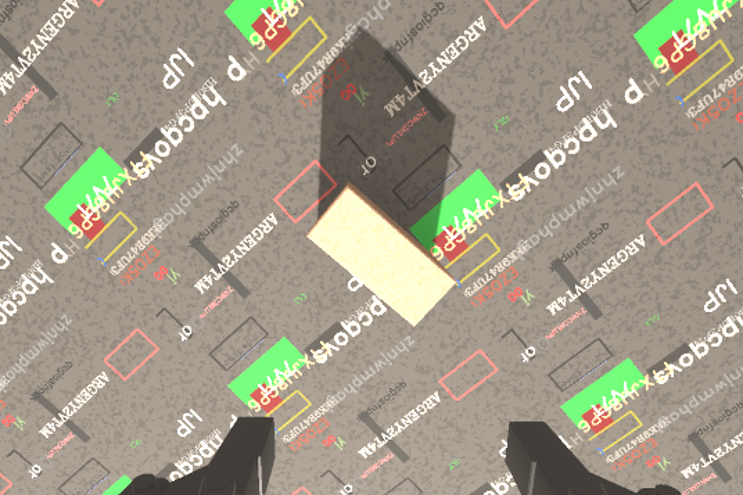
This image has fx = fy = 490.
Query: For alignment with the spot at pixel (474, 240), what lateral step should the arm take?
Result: About 63 millimetres to the right, I think.
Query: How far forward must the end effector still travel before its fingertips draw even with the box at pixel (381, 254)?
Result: 110 millimetres along the approach axis.
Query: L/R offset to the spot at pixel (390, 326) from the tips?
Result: It's 13 millimetres to the right.
